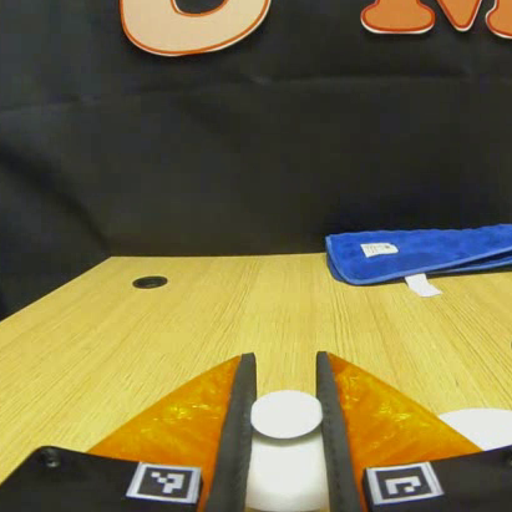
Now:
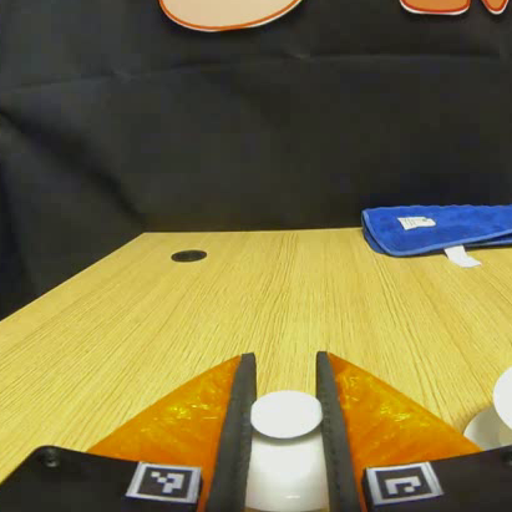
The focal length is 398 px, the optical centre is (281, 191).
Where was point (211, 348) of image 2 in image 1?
[153, 377]
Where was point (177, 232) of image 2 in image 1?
[142, 257]
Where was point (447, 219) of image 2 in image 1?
[411, 246]
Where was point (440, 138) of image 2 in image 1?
[404, 162]
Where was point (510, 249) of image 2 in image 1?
[474, 277]
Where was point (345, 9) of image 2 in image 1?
[305, 30]
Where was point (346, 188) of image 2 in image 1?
[311, 213]
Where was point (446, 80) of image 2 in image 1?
[410, 102]
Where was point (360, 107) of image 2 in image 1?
[321, 131]
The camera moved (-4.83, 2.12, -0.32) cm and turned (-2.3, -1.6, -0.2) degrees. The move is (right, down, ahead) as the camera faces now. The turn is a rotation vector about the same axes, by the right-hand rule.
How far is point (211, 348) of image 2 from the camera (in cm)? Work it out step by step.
In image 1: (153, 377)
Lens distortion: too large to triangulate
Depth by eye ≈ 34.5 cm
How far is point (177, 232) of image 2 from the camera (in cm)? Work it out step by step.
In image 1: (142, 257)
Lens distortion: too large to triangulate
Depth by eye ≈ 73.9 cm
